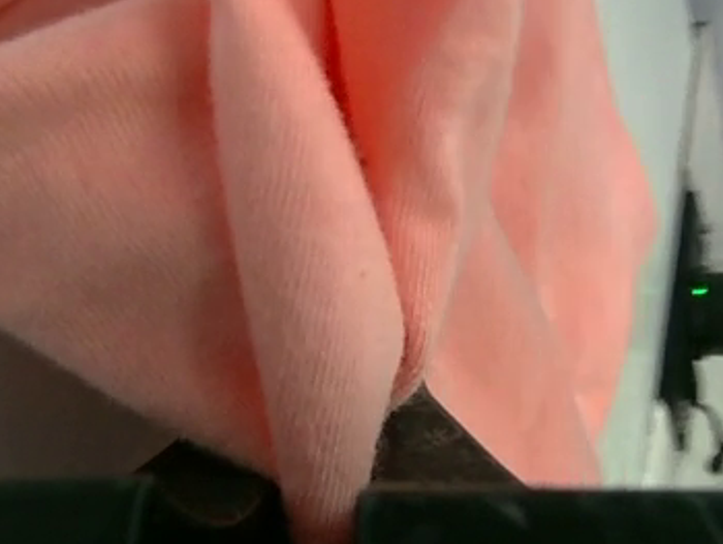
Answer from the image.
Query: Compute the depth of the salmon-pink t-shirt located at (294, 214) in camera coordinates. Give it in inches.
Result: Roughly 3.4 in
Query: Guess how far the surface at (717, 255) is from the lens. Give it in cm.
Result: Roughly 74.5 cm
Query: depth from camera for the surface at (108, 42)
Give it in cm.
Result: Roughly 9.4 cm
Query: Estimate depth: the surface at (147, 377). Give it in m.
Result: Roughly 0.093 m
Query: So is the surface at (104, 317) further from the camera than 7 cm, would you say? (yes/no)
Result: Yes
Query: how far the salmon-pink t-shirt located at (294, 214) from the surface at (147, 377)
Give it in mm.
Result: Roughly 26 mm
